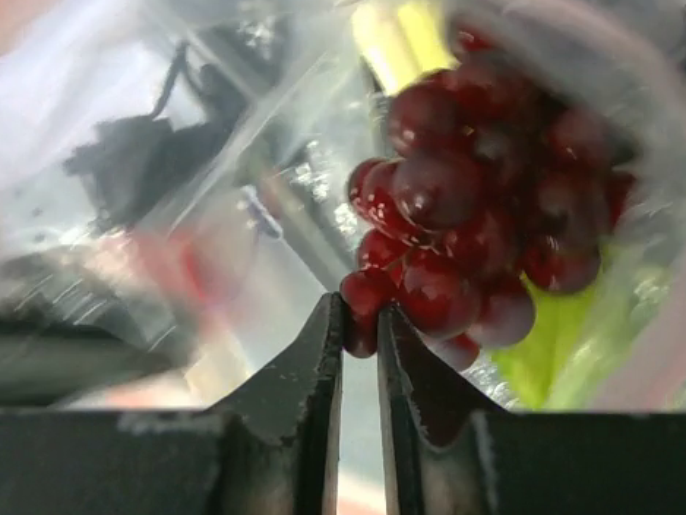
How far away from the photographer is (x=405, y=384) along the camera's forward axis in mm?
90

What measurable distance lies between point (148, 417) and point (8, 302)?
0.101 metres

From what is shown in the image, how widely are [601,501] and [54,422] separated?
0.106 ft

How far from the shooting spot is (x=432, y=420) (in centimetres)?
7.4

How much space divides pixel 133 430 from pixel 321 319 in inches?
3.57

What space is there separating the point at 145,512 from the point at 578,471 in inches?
0.95

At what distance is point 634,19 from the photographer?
19.4 centimetres

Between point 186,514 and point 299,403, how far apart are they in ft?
0.159

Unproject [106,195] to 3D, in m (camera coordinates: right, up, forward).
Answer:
(-0.172, 0.046, 0.421)

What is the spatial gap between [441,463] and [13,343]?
0.102 m

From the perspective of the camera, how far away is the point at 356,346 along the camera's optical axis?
0.136 m

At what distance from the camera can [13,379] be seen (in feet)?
0.401

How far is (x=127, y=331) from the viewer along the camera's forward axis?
130 mm

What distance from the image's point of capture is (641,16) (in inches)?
7.52

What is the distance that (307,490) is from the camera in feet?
0.222

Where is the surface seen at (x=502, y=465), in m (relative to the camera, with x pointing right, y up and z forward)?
(0.010, -0.012, 0.034)

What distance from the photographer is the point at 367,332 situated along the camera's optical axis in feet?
0.440

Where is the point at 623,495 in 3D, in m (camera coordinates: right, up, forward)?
(0.016, -0.013, 0.031)
